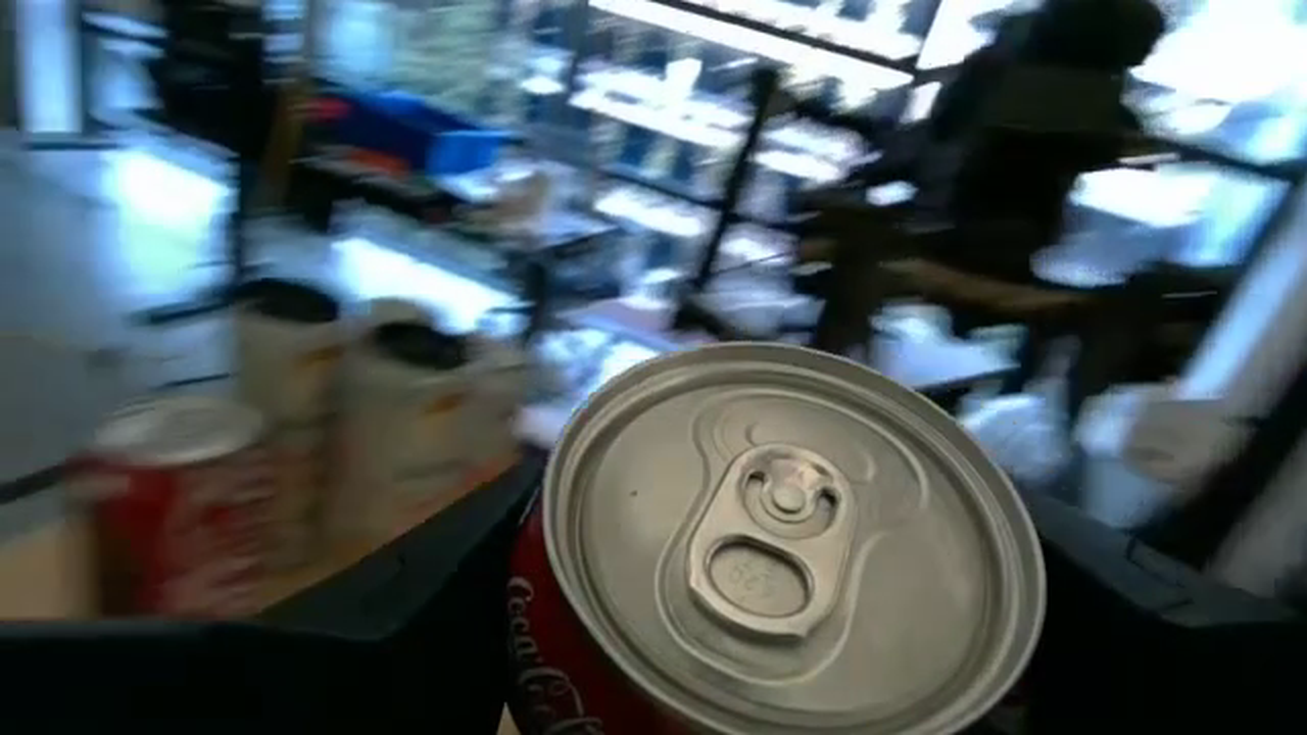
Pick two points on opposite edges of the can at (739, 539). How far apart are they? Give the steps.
Actual span ≈ 5.8 cm
Edge pixels: (519, 539), (1036, 539)
Span in pixels = 1036 - 519 = 517 px
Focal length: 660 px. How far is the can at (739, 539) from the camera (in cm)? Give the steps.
Distance from the camera = focal length * actual span / span in pixels = 660 * 5.8 / 517 = 7.4 cm
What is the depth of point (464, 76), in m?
2.671
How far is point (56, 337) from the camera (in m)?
2.223
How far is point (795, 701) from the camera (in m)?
0.062
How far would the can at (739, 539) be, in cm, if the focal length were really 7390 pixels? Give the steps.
Distance from the camera = focal length * actual span / span in pixels = 7390 * 5.8 / 517 = 82.9 cm
